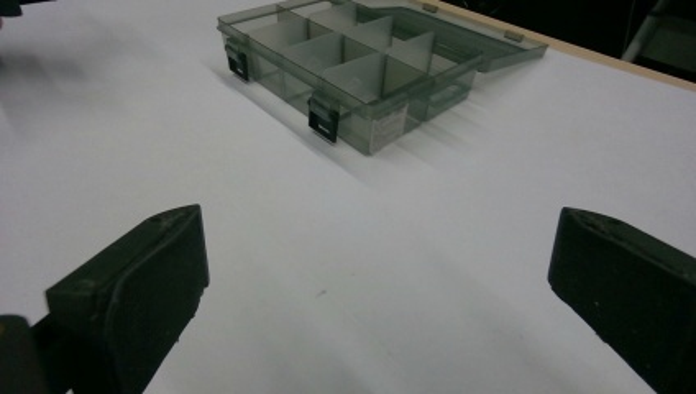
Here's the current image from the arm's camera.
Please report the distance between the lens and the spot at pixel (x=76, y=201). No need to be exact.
21 centimetres
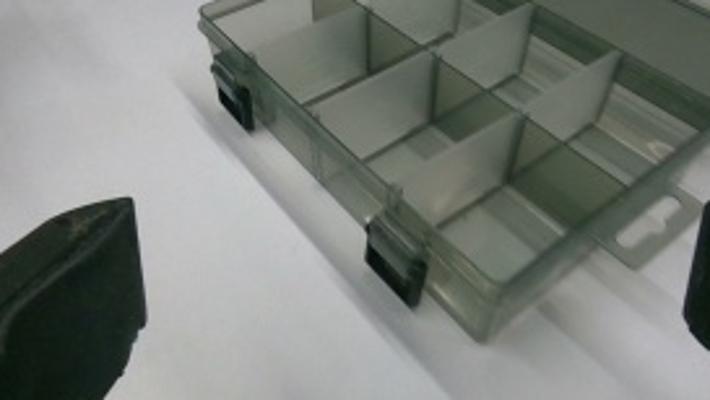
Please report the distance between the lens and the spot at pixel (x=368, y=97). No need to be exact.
23 centimetres
